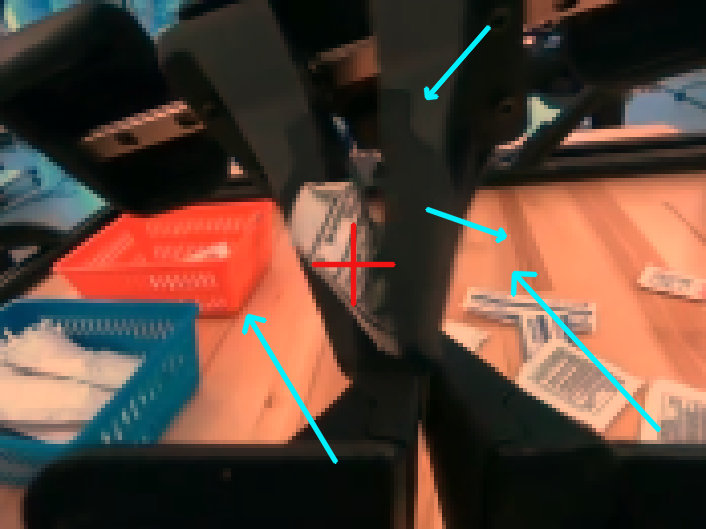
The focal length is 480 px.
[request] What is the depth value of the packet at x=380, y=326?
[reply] 9.6 centimeters from the camera.
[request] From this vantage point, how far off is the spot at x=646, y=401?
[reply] 25.2 centimeters.
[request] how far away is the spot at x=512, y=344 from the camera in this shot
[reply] I'd say 31.1 centimeters.
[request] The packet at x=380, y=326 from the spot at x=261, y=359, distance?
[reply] Just about 26.3 centimeters.
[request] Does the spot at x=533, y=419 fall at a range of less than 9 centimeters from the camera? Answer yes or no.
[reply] Yes
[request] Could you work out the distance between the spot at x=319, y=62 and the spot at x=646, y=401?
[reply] I'd say 24.8 centimeters.
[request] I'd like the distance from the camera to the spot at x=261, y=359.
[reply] Depth: 34.3 centimeters.
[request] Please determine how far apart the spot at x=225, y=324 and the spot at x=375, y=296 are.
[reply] Approximately 31.5 centimeters.
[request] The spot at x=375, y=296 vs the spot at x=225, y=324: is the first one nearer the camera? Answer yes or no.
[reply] Yes
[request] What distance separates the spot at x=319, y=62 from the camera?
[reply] Depth: 12.6 centimeters.
